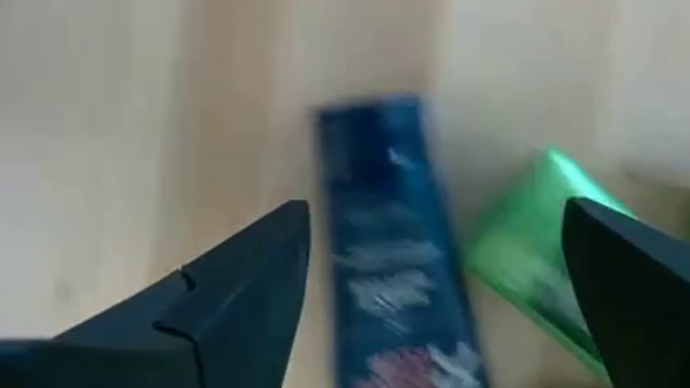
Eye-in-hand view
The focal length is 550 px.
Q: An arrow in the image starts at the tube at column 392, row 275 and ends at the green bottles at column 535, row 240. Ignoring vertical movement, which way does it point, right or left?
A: right
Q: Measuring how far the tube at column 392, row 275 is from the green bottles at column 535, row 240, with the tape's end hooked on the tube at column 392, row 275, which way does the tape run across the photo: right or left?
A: right
